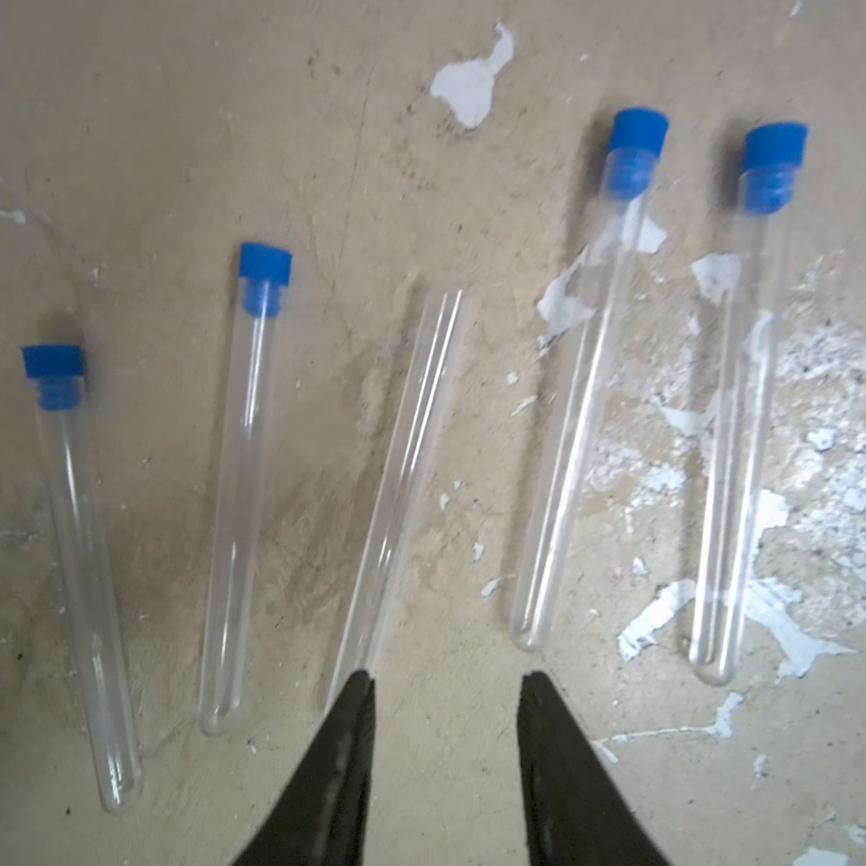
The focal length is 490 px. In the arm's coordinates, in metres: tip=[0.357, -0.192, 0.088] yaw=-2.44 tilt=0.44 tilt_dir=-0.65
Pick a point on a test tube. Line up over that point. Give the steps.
Test tube: pixel (605, 272)
Going straight down, the gripper lands at: (469, 573)
Offset right in the image ≈ 0.045 m
Offset up in the image ≈ 0.095 m
Image right, in the arm's axes = (cos(yaw), sin(yaw)) = (cos(-2.44), sin(-2.44)) = (-0.764, -0.645)
Image up, in the arm's axes = (-sin(yaw), cos(yaw)) = (0.645, -0.764)
Move = offset right × image right + offset up × image up = 0.045 × (-0.764, -0.645) + 0.095 × (0.645, -0.764) = (0.027, -0.102) m
New position = tip + move = (0.357, -0.192) + (0.027, -0.102) = (0.384, -0.294) m
Distance to move = √(0.027² + (-0.102)²) = 0.106 m
Lined up before moving (within 0.02 m)? 0.106 ≥ 0.02, so no
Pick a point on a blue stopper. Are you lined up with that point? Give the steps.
Blue stopper: pixel (53, 359)
Going straight down, the gripper lands at: (469, 573)
Offset right in the image ≈ -0.139 m
Offset up in the image ≈ 0.069 m
Image right, in the arm's axes = (cos(yaw), sin(yaw)) = (cos(-2.44), sin(-2.44)) = (-0.764, -0.645)
Image up, in the arm's axes = (-sin(yaw), cos(yaw)) = (0.645, -0.764)
Move = offset right × image right + offset up × image up = -0.139 × (-0.764, -0.645) + 0.069 × (0.645, -0.764) = (0.151, 0.037) m
New position = tip + move = (0.357, -0.192) + (0.151, 0.037) = (0.508, -0.155) m
Distance to move = √(0.151² + 0.037²) = 0.155 m
Lined up (within 0.02 m)? 0.155 ≥ 0.02, so no
